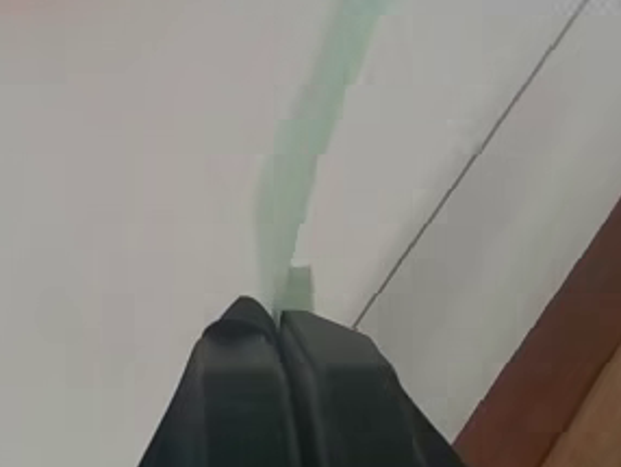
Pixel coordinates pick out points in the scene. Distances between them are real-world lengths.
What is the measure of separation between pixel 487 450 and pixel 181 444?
0.425 feet

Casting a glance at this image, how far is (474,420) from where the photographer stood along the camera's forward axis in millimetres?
191

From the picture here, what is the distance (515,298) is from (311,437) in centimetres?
15.9

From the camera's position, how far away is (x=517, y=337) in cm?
21.3

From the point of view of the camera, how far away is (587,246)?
212mm

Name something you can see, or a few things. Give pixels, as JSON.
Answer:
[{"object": "note", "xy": [335, 85]}]

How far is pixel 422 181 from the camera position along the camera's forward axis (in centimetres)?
25.8

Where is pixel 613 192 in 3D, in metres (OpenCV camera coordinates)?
(0.077, -0.010, 0.233)

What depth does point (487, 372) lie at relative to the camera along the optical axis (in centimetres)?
20.9

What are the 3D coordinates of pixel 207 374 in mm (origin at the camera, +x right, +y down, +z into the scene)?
(-9, 13, 77)

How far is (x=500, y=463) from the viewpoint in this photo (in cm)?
18.5

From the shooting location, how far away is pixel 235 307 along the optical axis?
10.4 centimetres

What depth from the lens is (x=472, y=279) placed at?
22.9cm
